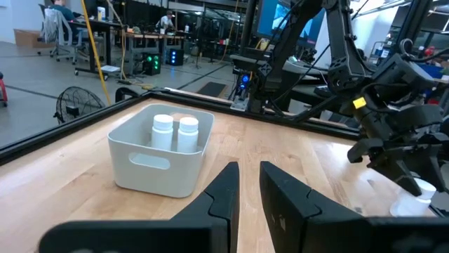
Straight-line distance, gripper fingertips to the white bottle cap at column 187, row 122?
(A) 8.1cm
(B) 69.3cm
(C) 16.6cm
(D) 33.9cm

(D)

How far into the scene is the round cap at column 163, row 119, counting from the camera?
(A) 23.7cm
(B) 13.1cm
(C) 42.9cm
(D) 7.2cm

(C)

How much left-right adjustment before the fingers are lined up with the round cap at column 163, row 119?
(A) right 13.1cm
(B) left 13.1cm

(B)

